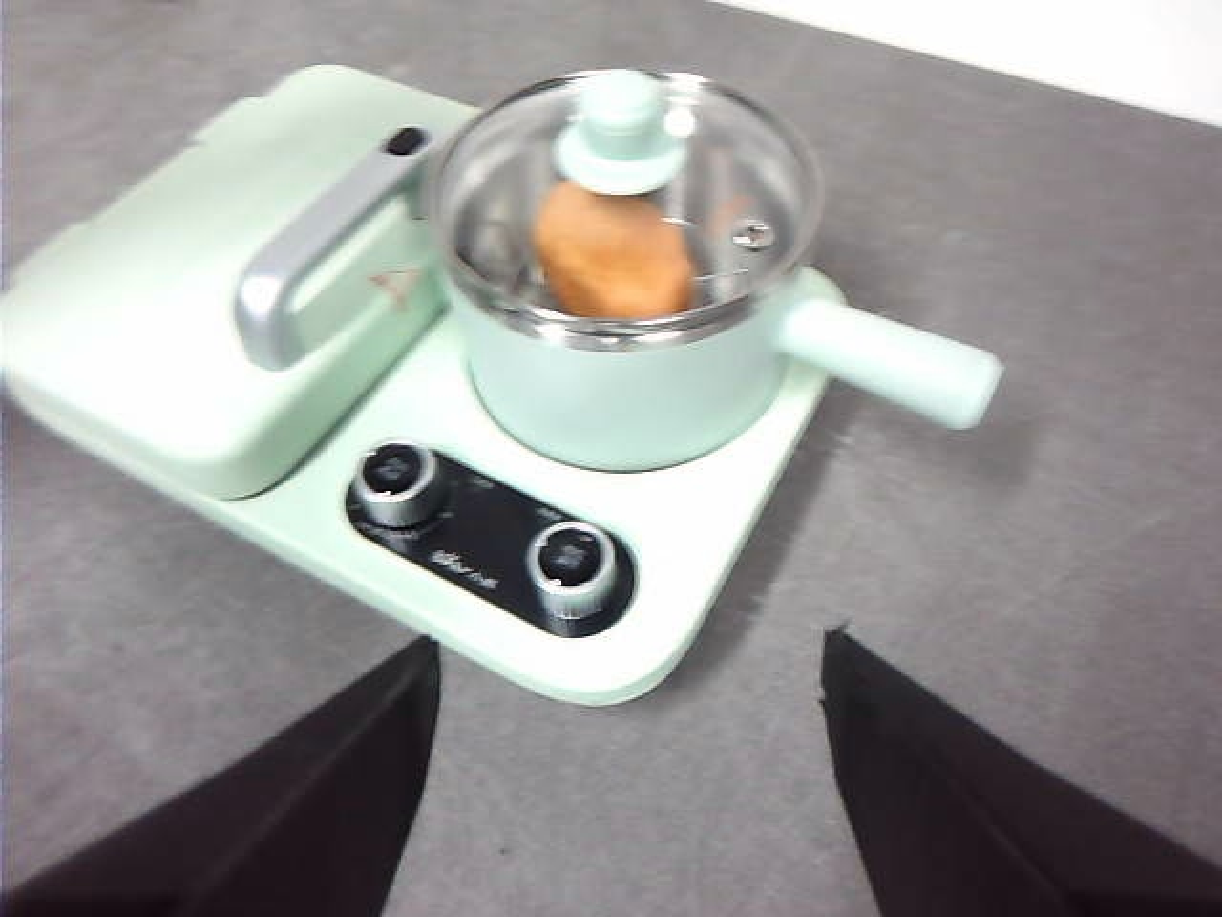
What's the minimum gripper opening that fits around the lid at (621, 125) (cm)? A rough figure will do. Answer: It measures about 10 cm.
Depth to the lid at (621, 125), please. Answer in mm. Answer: Close to 314 mm.
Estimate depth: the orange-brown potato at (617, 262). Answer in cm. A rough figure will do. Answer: It's roughly 34 cm from the lens.
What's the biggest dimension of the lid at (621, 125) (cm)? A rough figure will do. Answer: Looks like 16 cm.
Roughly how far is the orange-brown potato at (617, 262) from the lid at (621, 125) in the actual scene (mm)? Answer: Straight line: 51 mm.
